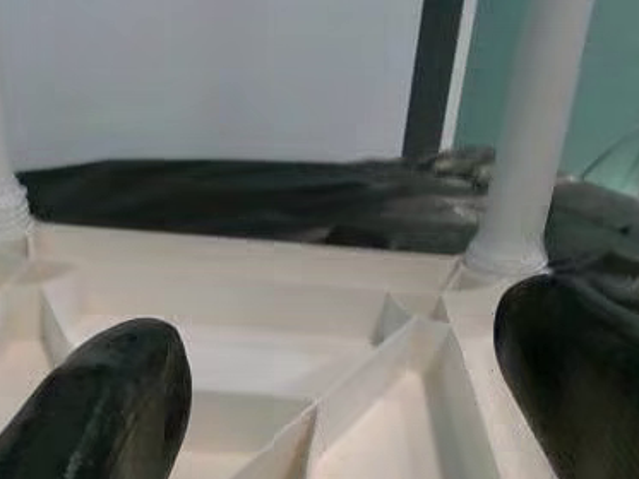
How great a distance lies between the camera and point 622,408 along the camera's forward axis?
76 millimetres

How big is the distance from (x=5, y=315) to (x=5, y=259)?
37 mm

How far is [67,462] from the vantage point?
6.3 centimetres

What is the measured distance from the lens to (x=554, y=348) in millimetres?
88

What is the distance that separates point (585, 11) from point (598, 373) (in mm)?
321

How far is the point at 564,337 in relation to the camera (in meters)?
0.086

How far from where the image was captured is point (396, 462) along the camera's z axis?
312 mm

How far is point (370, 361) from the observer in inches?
13.47

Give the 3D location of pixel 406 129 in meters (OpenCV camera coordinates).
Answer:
(0.114, -0.145, 0.932)

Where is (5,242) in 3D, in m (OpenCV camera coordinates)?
(-0.189, 0.002, 0.411)

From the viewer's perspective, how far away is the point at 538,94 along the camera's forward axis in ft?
1.211

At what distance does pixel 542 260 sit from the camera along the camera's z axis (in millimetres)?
388

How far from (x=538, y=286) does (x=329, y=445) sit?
0.765 ft

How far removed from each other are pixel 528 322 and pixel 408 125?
2.806ft

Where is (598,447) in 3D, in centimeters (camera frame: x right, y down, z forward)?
(3.2, 2.4, 8.1)

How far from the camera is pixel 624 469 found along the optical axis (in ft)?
0.248
